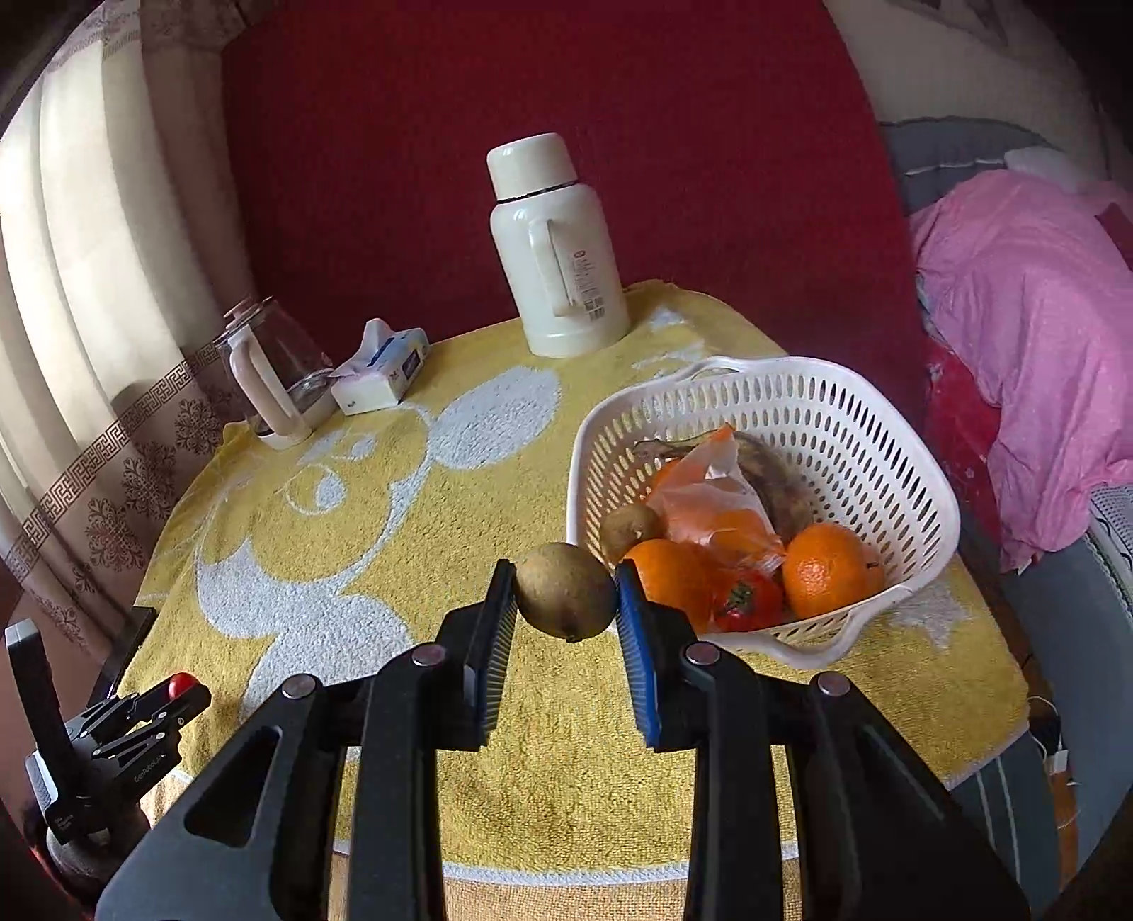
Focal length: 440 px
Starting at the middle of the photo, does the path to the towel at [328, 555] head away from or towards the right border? Away from.
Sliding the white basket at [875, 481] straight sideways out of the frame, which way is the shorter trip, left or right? Right.
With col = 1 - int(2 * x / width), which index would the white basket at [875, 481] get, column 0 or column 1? Column 0.
